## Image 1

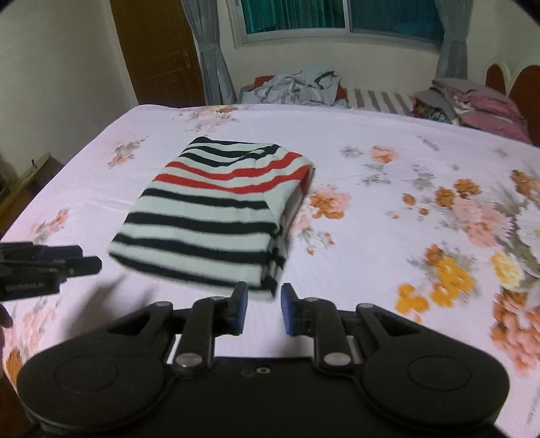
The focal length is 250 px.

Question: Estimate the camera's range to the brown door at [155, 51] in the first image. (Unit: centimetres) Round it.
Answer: 173 centimeters

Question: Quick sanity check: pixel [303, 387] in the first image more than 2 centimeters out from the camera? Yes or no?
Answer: yes

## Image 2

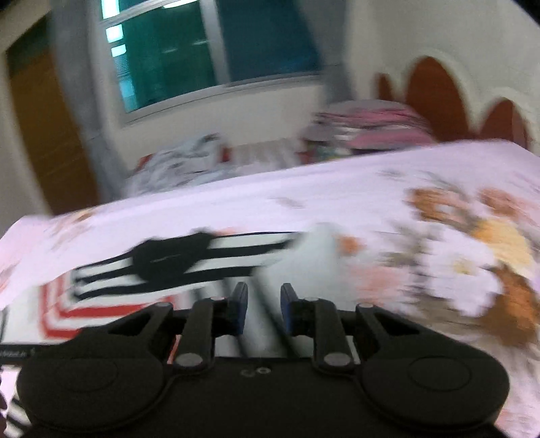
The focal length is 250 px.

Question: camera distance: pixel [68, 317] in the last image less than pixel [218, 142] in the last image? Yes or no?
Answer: yes

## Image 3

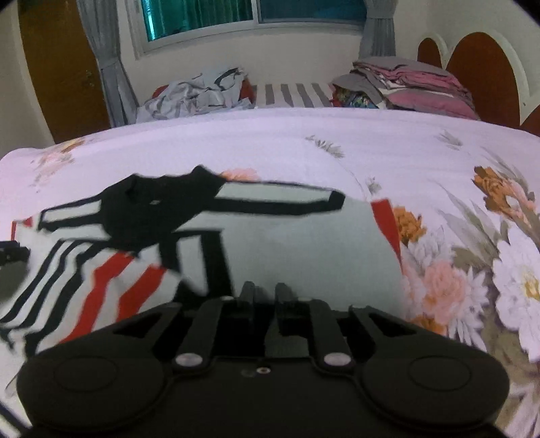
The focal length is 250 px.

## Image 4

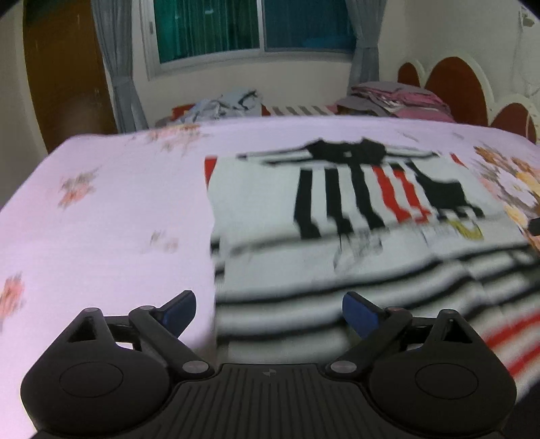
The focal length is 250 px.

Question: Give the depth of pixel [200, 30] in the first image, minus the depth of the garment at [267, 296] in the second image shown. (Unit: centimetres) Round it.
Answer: 117 centimeters

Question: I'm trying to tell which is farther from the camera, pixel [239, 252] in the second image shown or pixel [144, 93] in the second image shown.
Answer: pixel [144, 93] in the second image shown

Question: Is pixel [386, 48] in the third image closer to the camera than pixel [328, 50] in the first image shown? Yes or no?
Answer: yes

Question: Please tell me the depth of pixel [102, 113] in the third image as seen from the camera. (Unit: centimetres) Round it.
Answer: 158 centimeters

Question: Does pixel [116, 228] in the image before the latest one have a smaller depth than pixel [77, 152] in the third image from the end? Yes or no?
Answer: yes

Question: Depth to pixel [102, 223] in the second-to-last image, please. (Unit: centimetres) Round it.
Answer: 24 centimeters

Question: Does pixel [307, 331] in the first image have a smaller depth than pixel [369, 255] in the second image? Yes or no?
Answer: yes

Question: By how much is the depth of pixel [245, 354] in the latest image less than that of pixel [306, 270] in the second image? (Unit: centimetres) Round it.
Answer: 13 centimeters

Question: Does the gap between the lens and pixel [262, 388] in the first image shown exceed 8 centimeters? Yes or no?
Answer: no

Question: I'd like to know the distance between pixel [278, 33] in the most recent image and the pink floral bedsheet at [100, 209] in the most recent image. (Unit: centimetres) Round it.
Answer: 196 centimeters

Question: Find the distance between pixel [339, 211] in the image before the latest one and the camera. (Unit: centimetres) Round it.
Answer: 21 centimeters

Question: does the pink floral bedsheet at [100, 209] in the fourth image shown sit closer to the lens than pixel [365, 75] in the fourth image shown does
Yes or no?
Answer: yes

